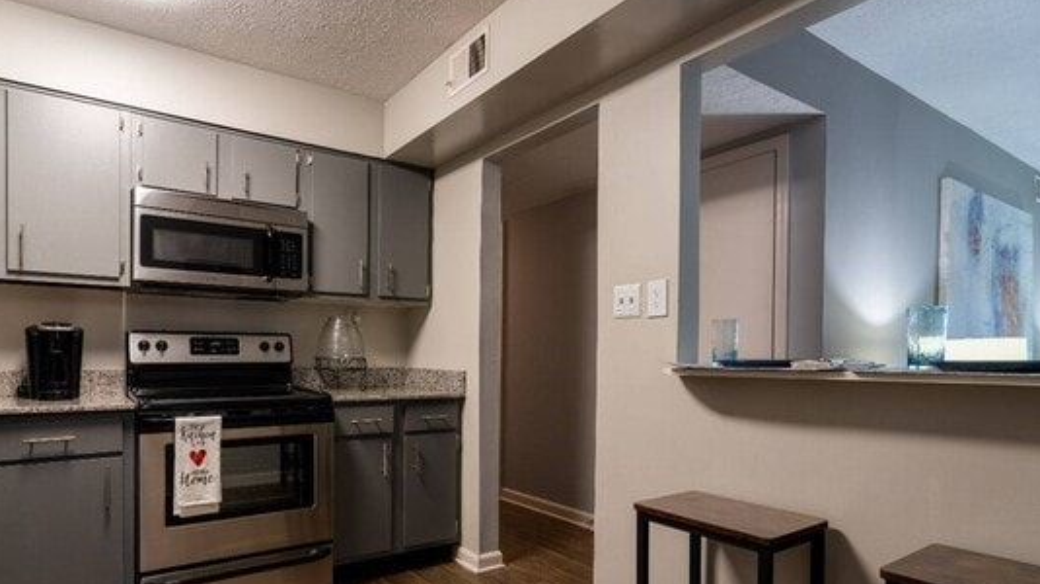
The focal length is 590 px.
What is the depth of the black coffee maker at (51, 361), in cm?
235.4
